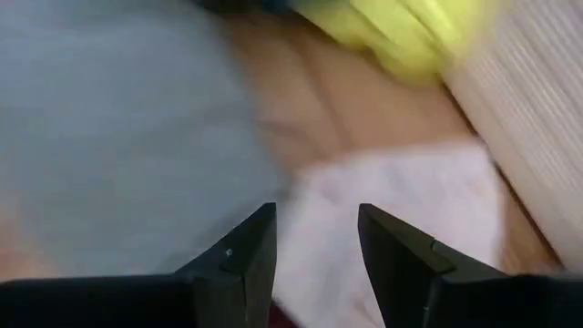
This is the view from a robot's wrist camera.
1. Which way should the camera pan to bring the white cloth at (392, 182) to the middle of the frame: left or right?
Right.
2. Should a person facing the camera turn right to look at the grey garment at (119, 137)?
Yes.
